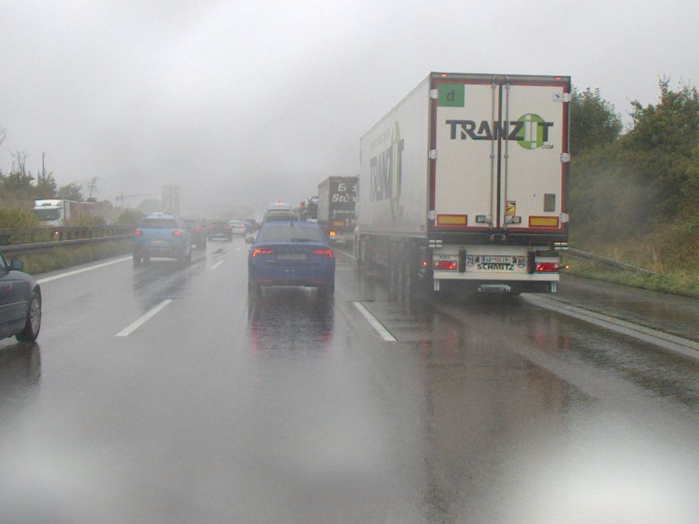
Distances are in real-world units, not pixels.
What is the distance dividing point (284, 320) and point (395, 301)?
2.40 metres

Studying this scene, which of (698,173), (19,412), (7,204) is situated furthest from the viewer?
(698,173)

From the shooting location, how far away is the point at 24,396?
28.4ft

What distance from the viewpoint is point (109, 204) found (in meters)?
73.9

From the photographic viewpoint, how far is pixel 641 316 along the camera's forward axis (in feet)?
59.2

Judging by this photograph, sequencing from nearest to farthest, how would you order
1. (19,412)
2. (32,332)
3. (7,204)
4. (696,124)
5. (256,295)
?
(19,412), (32,332), (256,295), (7,204), (696,124)

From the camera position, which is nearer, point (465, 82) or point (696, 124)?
point (465, 82)

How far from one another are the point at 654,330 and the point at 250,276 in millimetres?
7823

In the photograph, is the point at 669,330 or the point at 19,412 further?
the point at 669,330

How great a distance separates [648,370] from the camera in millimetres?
17833

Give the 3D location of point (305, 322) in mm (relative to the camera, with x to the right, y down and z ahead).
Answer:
(-841, 1110, 19321)

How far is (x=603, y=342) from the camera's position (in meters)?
18.1

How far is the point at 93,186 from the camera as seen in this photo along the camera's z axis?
73.8 m

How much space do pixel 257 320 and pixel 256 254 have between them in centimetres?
121

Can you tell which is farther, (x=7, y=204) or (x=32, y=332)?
(x=7, y=204)

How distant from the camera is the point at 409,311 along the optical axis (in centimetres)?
1825

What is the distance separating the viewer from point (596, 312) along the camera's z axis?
711 inches

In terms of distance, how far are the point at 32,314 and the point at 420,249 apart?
316 inches

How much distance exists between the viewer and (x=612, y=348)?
59.5 feet

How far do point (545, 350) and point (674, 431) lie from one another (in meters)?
4.56

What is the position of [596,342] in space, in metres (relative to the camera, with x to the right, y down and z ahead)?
(4.37, 1.34, 18.14)

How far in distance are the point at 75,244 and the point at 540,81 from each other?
2023 cm

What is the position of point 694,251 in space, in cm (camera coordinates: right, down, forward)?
(1053, -34, 3124)
